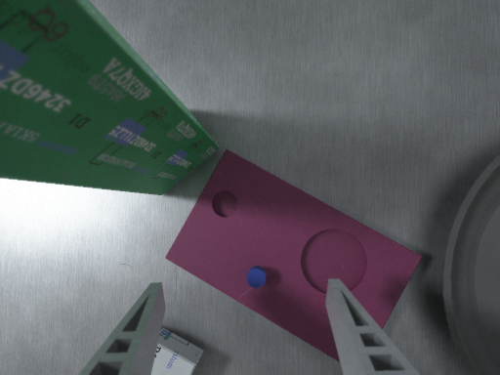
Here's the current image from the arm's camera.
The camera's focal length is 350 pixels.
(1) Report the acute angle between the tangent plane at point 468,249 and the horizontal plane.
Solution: about 24°
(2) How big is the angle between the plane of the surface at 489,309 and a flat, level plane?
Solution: about 0°
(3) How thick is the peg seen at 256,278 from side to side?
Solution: about 1 cm
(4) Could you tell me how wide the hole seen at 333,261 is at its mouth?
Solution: about 3 cm
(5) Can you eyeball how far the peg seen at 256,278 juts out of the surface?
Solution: about 1 cm
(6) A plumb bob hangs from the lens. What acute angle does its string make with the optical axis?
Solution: about 6°
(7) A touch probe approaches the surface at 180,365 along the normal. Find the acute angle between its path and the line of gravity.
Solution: about 0°
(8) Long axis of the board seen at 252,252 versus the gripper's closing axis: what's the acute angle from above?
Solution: about 30°
